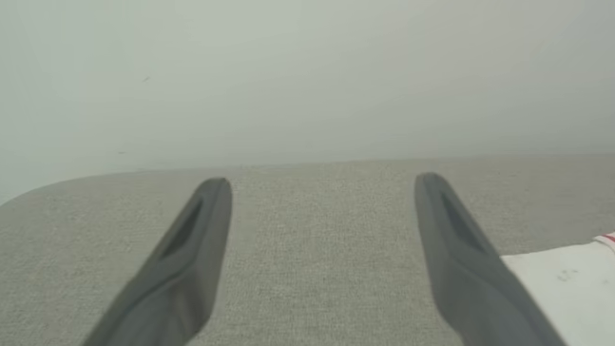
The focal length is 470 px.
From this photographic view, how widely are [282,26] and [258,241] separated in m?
0.332

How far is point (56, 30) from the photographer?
61.5 centimetres

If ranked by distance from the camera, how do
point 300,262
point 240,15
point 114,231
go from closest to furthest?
point 300,262 < point 114,231 < point 240,15

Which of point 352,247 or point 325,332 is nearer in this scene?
point 325,332

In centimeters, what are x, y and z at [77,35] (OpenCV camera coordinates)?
(-29.6, -17.8, 61.7)

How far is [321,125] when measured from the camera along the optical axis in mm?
647

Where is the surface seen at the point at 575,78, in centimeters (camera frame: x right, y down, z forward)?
(35.2, -12.4, 58.2)

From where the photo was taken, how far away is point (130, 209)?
16.82 inches

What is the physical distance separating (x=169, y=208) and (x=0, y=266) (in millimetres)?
130

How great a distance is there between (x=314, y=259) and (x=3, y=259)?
0.249 metres

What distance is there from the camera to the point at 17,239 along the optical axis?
0.408 meters

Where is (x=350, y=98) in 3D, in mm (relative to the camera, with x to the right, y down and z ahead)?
(58, -101, 624)

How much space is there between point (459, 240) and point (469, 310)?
0.013m

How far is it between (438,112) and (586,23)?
21.3 centimetres

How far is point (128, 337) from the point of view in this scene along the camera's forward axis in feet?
0.231

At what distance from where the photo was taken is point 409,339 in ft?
0.854

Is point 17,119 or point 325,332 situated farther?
point 17,119

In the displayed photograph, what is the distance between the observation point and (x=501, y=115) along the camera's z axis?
24.19 inches

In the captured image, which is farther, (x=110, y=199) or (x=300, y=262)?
(x=110, y=199)

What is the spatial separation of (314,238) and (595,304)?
189mm

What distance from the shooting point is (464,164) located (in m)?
0.448

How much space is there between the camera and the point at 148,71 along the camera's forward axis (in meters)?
0.634

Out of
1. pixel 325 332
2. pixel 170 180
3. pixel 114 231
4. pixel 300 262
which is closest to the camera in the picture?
pixel 325 332
